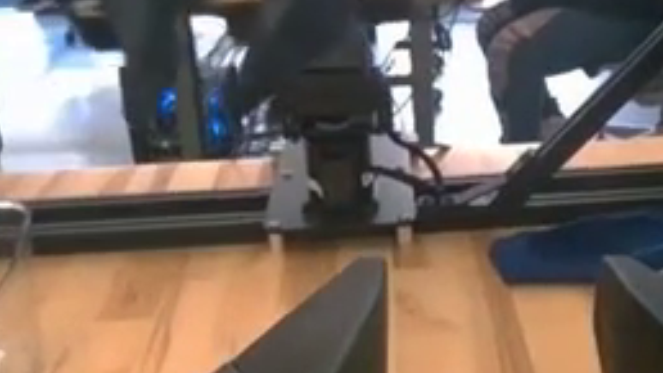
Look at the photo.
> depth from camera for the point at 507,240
It's about 0.678m away.
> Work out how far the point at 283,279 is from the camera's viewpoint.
Close to 0.668m.
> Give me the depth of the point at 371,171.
0.715m.
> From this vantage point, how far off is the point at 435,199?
The point at 435,199 sits about 0.727m away.
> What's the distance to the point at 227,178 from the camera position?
Estimated at 0.841m.
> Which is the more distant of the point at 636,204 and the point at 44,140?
The point at 44,140, it's more distant.
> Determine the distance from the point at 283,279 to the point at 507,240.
0.184m
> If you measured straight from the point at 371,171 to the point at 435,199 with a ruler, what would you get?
0.063m
